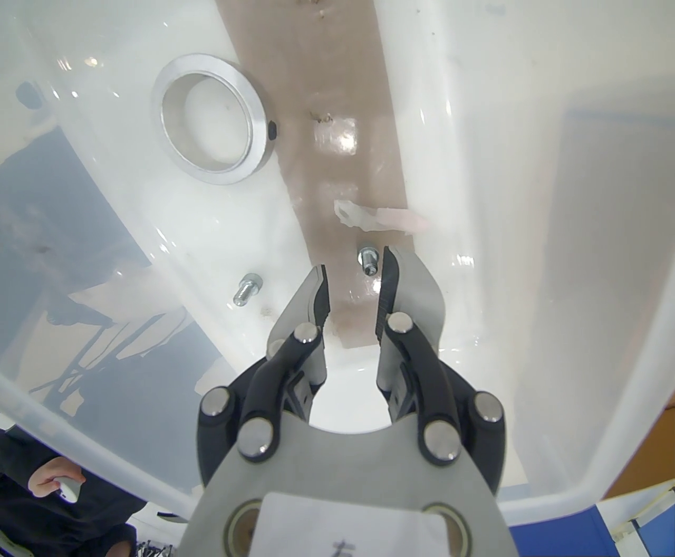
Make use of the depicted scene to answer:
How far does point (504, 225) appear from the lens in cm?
13.7

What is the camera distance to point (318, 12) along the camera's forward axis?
9.1cm

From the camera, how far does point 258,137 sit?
0.348 feet

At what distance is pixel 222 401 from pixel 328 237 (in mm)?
95

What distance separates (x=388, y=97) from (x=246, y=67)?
0.203 feet

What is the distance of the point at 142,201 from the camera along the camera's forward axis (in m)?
0.129

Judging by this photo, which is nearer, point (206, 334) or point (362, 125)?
point (362, 125)

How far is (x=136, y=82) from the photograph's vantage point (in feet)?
0.331

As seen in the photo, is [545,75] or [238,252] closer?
[545,75]

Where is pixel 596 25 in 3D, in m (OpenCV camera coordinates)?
(0.103, -0.101, 0.090)

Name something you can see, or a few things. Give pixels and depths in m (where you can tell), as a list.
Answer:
- clear plastic scrap [380, 218]
- small silver bolt [366, 260]: 0.144 m
- clear plastic bin [606, 338]
- metal ring [213, 118]

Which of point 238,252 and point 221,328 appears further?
point 221,328

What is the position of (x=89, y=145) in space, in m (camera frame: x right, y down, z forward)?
(-0.127, -0.061, 0.113)

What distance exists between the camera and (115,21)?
88mm

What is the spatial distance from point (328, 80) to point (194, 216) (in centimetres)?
9.6

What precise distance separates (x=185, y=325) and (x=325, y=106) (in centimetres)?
16.2

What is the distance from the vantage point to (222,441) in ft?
0.202

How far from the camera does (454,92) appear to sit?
0.105 metres
